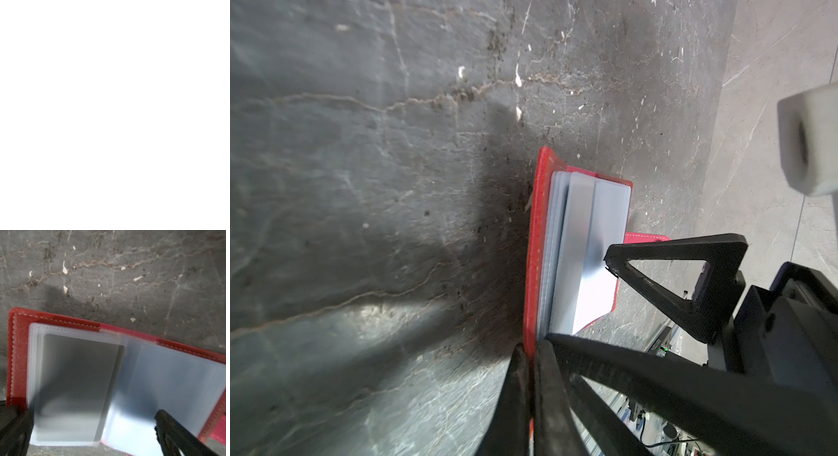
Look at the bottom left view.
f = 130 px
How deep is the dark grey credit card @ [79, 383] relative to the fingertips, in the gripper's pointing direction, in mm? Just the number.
7
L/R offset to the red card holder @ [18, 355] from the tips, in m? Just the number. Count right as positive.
-0.049
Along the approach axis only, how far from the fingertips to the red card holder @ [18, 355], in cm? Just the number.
0.9
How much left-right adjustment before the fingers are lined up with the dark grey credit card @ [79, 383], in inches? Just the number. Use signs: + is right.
-0.4
